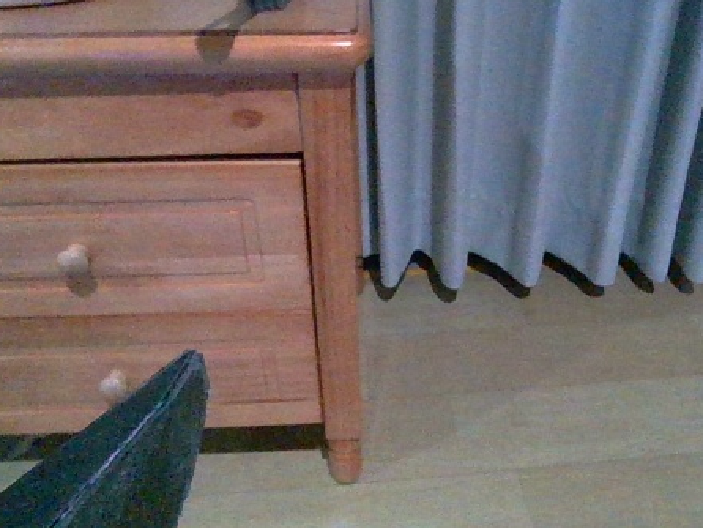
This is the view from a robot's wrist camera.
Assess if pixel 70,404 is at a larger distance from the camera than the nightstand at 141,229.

Yep

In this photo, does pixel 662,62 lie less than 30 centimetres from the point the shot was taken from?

Nope

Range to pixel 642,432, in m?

0.779 metres

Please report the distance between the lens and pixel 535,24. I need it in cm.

75.8 centimetres

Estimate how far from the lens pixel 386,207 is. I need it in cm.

88.9 centimetres

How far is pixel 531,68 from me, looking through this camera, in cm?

78.9 centimetres

